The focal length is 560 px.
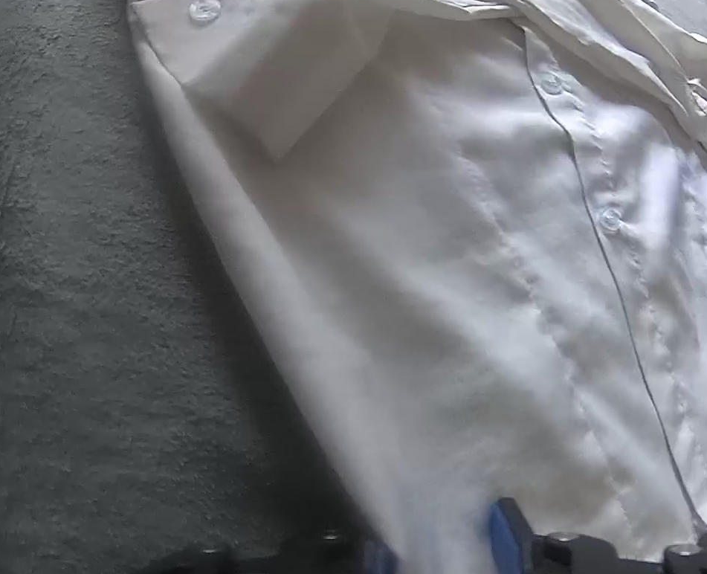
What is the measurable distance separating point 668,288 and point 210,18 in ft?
0.731

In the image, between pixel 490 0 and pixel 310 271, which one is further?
pixel 490 0

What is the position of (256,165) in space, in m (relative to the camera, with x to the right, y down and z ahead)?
(-0.030, -0.037, 0.164)

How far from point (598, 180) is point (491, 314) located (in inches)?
4.25

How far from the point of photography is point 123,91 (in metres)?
0.156

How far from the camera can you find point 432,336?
0.533 ft

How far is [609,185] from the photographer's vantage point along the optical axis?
0.238 meters

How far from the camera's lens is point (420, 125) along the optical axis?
198 millimetres

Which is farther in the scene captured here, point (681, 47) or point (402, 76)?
point (681, 47)

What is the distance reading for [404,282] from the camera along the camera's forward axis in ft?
0.551

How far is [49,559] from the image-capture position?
99mm

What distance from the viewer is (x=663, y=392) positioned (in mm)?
204

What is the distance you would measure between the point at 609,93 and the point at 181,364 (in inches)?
10.65

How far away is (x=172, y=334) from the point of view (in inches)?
5.27

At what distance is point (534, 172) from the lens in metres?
0.217

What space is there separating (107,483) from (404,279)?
0.102m

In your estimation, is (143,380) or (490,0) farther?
(490,0)

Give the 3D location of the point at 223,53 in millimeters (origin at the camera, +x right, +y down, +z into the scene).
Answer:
(-41, -72, 157)

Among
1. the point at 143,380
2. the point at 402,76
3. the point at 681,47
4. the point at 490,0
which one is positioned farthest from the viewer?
the point at 681,47

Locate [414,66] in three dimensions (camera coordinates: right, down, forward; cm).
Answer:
(2.2, -9.0, 21.2)

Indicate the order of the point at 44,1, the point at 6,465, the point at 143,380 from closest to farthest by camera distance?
the point at 6,465
the point at 143,380
the point at 44,1

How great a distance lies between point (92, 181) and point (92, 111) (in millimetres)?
26

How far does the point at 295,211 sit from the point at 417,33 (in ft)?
0.366
